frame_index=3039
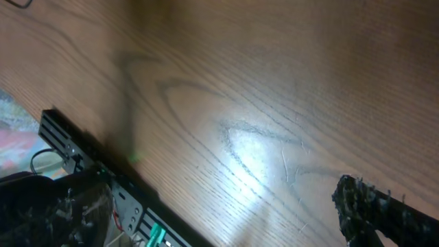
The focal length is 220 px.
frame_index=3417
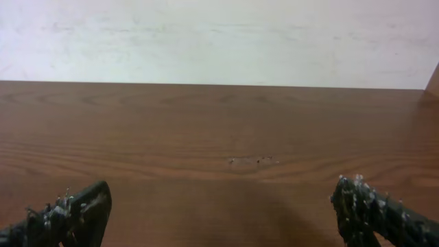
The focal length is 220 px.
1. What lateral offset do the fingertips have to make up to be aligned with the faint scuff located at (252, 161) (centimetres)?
5.5 right
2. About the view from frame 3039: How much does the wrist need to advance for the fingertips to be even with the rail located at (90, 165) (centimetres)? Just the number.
23.8
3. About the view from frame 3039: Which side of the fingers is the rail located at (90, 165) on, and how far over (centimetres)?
21.7 left
